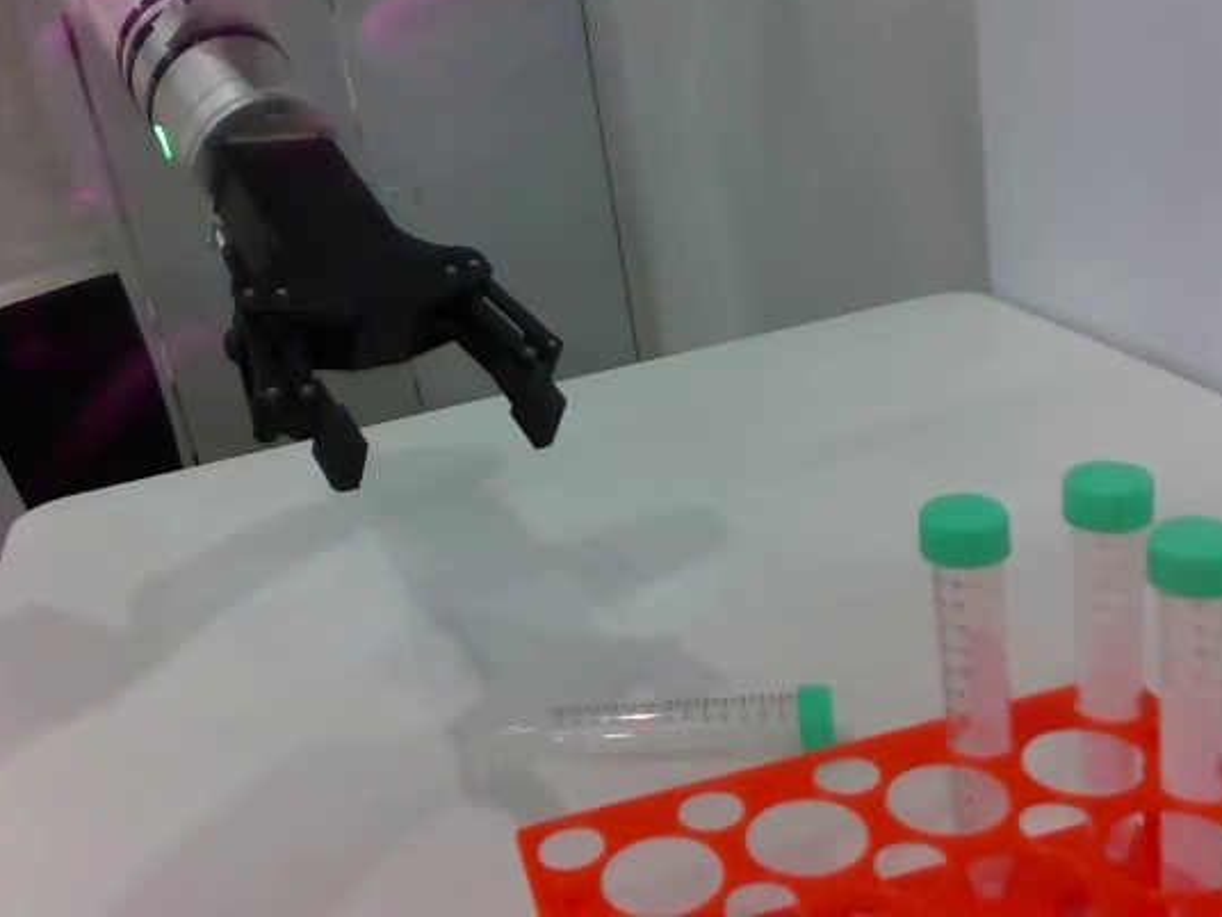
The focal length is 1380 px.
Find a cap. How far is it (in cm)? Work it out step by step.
Location: (963, 528)
Opposite edges: (919, 532), (1008, 532)
Apparent size = 1008 - 919 = 89 px
Physical size ≈ 2.0 cm
Depth = focal length × physical size / apparent size = 1380 × 2.0 / 89 = 31.0 cm
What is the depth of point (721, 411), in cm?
75.5
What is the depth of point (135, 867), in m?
0.452
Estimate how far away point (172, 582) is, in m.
0.643
